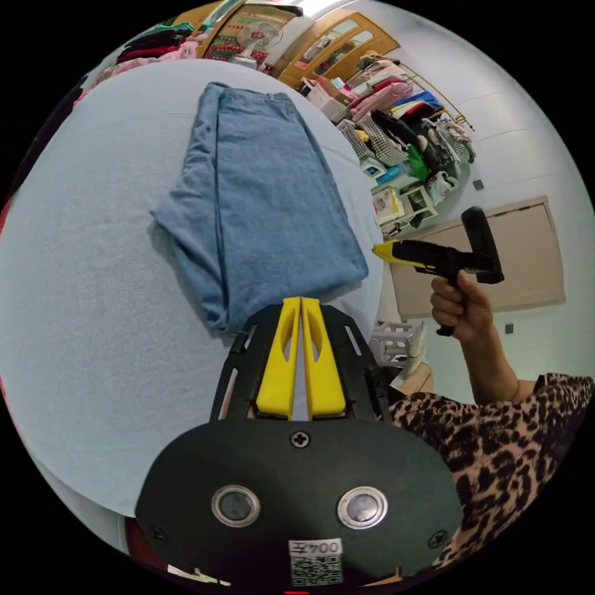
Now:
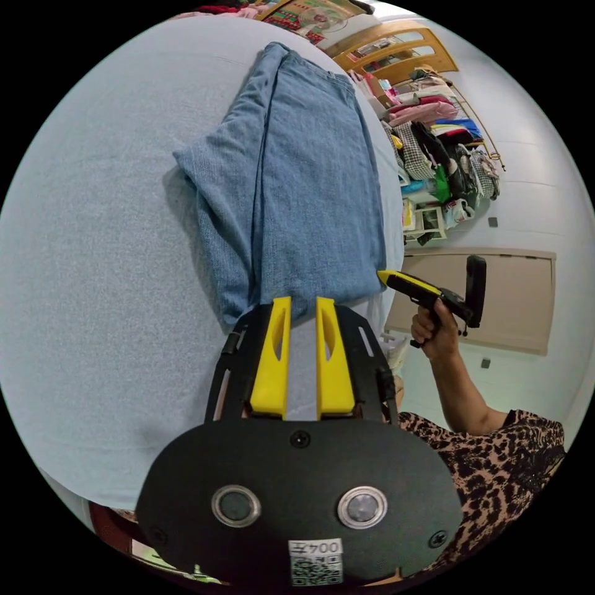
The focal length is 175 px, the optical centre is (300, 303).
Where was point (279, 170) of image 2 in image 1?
[231, 201]
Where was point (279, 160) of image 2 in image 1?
[230, 193]
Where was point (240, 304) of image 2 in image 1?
[217, 310]
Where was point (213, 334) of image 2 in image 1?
[203, 338]
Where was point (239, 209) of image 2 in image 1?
[205, 240]
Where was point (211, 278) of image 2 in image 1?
[193, 294]
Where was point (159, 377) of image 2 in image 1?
[166, 377]
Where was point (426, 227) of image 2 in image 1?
[414, 209]
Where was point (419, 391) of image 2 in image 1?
[449, 374]
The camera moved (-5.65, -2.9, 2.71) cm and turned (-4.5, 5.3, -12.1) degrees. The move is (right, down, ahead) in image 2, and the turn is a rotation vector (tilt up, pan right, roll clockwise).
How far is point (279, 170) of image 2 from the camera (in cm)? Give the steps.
In image 1: (231, 201)
Lens distortion: too large to triangulate
Estimated depth ≈ 15.7 cm
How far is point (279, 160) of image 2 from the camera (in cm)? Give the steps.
In image 1: (230, 193)
Lens distortion: too large to triangulate
Estimated depth ≈ 15.8 cm
